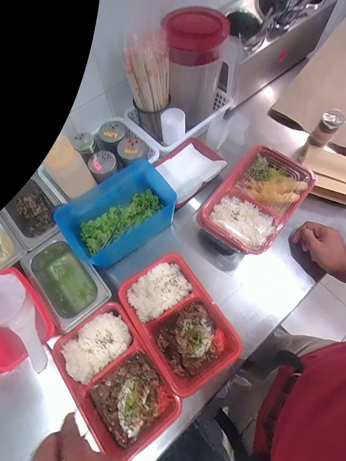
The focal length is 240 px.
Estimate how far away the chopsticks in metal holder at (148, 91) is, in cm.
53.7
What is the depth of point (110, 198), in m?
0.459
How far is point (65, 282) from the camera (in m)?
0.440
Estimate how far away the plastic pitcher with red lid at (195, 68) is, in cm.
54.9
